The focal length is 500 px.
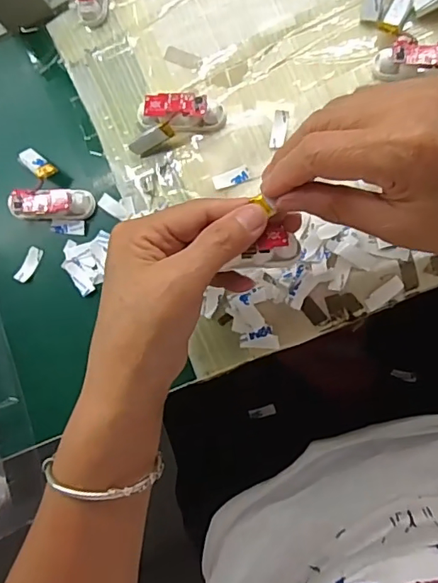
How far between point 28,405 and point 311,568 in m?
0.231

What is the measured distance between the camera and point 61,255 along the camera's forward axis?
0.366 m

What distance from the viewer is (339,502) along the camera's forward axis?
37.8cm

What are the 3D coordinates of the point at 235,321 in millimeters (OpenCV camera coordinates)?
(11, 20, 341)

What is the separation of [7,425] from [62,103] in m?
0.240

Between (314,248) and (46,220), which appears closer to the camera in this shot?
(314,248)

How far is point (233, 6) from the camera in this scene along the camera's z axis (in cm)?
35.4

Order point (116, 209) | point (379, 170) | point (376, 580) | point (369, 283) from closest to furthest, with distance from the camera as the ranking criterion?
point (379, 170), point (376, 580), point (369, 283), point (116, 209)

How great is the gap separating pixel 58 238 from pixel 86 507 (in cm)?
18.8

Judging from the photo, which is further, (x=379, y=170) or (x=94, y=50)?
(x=94, y=50)

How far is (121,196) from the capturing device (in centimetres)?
36.4

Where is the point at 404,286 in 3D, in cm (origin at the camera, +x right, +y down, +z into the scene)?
(12.2, -0.4, 32.4)

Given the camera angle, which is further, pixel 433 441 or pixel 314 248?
pixel 433 441

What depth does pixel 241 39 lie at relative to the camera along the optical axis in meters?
0.352

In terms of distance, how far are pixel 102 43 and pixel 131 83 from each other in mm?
40

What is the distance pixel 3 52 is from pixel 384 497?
442 millimetres

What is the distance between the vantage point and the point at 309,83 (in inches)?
13.44

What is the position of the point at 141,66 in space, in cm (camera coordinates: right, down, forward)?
(-5.7, -16.7, 36.4)

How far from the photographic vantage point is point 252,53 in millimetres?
351

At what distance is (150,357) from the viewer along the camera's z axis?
247mm

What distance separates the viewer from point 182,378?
34.5 cm

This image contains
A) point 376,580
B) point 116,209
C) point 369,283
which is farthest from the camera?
point 116,209

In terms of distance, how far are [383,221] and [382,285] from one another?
0.102m
